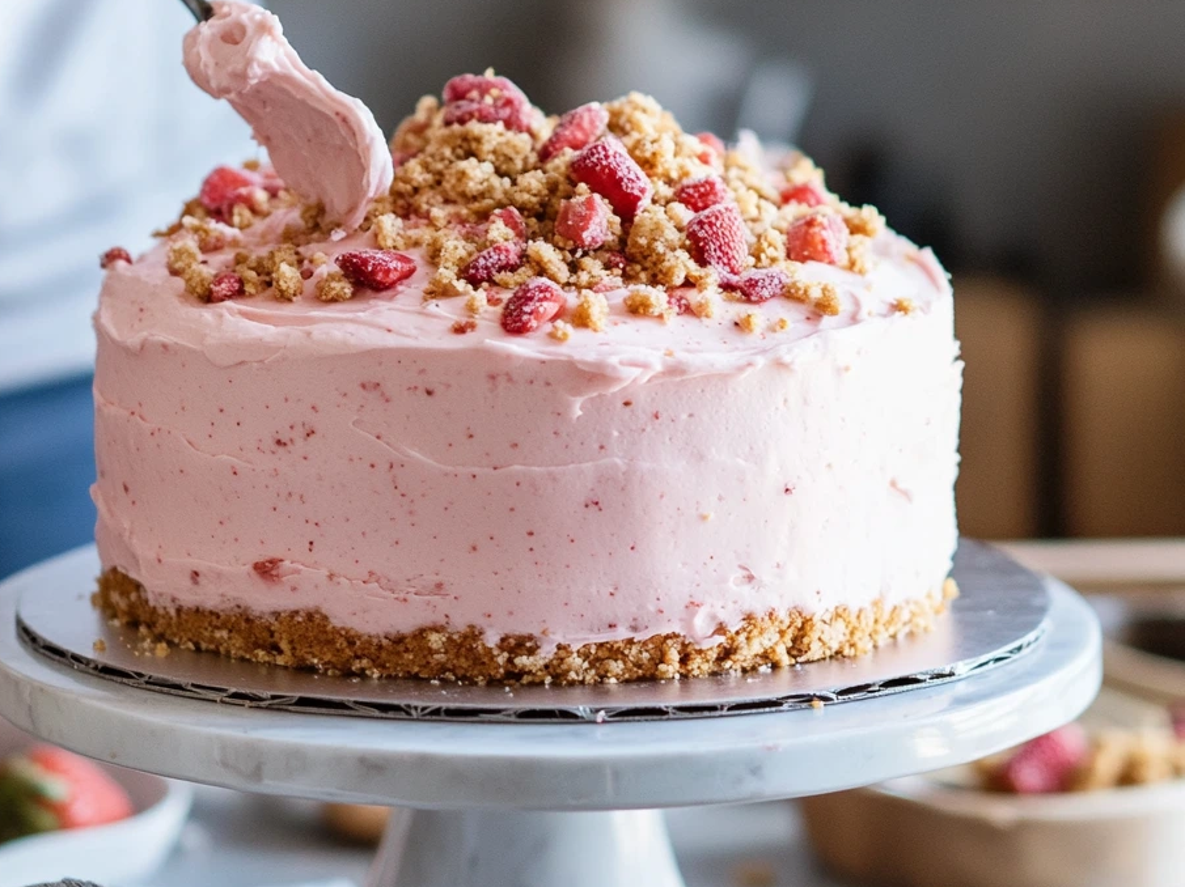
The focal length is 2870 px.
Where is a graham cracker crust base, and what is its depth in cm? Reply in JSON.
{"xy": [511, 649], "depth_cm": 67.6}
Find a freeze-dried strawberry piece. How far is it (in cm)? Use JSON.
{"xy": [1041, 762], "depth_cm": 83.9}
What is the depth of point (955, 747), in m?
0.649
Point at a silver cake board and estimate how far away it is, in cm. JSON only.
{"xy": [211, 678], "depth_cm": 67.4}
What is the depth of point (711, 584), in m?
0.679
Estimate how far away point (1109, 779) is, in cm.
84.0
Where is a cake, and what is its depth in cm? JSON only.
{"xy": [516, 399], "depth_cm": 66.3}
